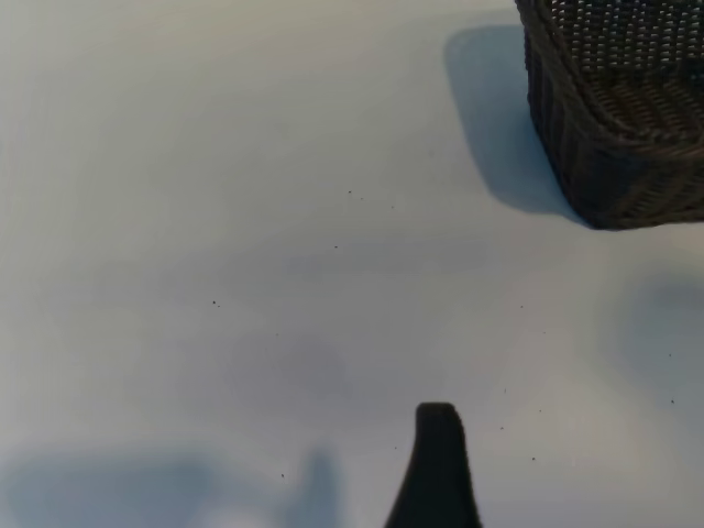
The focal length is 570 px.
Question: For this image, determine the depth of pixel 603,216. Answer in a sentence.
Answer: I'd estimate 348 mm.

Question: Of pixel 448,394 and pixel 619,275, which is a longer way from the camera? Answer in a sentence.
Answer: Pixel 619,275 is further.

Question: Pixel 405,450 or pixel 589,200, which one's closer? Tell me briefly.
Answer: pixel 405,450

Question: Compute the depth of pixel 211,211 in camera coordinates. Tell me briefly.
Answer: Close to 356 mm.

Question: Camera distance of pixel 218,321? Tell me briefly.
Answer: Around 316 mm.

